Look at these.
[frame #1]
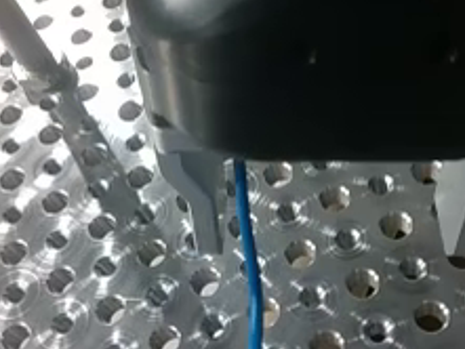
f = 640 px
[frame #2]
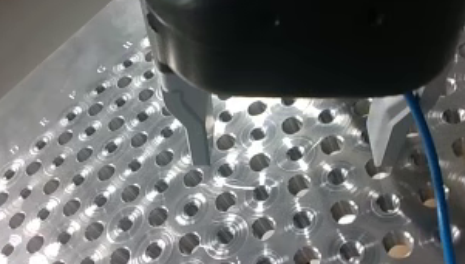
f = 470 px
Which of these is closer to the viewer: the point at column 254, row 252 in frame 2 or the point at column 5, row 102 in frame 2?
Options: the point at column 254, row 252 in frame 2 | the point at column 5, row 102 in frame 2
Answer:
the point at column 254, row 252 in frame 2
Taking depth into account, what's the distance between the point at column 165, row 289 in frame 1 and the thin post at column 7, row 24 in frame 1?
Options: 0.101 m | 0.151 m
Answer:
0.101 m
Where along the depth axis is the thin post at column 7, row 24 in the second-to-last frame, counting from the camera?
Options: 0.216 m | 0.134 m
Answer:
0.216 m
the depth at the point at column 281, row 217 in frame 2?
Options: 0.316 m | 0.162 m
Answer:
0.162 m
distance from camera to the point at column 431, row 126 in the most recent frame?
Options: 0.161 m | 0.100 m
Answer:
0.161 m
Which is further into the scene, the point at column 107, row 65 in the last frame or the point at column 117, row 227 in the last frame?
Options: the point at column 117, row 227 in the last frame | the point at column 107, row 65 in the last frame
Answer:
the point at column 107, row 65 in the last frame
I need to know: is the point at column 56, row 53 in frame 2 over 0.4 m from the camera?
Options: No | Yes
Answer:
No
